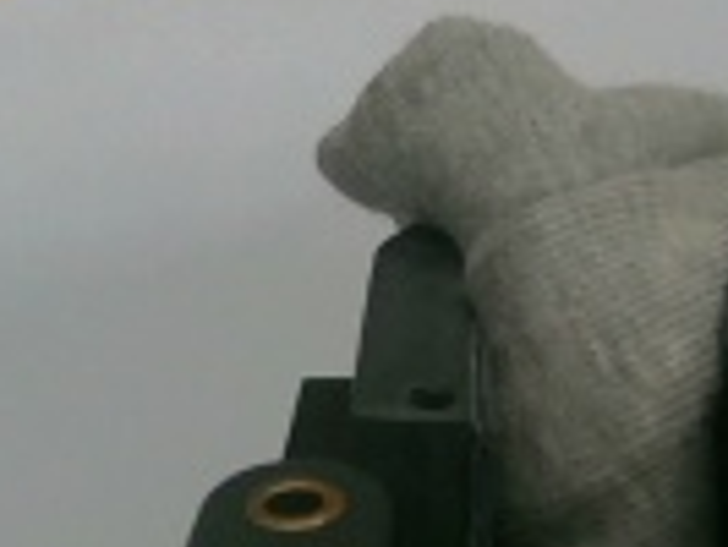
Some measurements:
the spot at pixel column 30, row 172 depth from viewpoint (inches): 13
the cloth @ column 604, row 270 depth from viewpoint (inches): 4
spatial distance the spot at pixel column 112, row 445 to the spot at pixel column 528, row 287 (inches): 9
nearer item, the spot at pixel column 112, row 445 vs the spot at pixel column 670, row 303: spot at pixel column 670, row 303
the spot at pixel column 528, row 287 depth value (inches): 4
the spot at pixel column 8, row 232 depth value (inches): 13
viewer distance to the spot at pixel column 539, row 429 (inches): 3
